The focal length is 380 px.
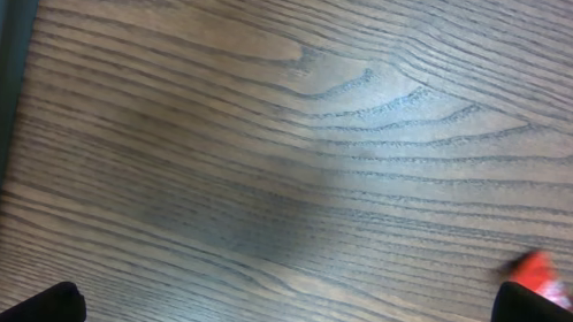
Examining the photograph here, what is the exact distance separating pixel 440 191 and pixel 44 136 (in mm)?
225

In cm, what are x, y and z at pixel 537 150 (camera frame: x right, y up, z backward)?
(14.1, 0.6, -21.0)

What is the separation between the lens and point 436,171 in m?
0.212

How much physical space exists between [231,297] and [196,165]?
0.082 metres

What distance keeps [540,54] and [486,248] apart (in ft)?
0.366

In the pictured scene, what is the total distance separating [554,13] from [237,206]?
0.653 ft

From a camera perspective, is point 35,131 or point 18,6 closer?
point 18,6

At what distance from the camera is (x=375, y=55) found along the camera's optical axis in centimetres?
20.2

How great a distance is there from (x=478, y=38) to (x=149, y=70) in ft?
0.581

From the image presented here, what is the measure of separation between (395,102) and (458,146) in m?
0.044

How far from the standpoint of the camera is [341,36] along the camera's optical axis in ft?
0.659

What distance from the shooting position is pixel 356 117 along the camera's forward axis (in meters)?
0.207

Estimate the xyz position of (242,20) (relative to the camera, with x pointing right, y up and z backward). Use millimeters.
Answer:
(-23, 74, -199)

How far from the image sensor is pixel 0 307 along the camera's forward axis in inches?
8.69

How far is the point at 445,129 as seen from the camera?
0.208 m

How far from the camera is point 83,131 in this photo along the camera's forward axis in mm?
206

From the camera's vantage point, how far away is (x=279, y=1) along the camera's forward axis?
0.198 metres

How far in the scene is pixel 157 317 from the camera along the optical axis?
223 millimetres

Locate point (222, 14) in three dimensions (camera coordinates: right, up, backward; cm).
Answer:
(-3.4, 7.7, -19.9)

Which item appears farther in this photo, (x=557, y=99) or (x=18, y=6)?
(x=557, y=99)
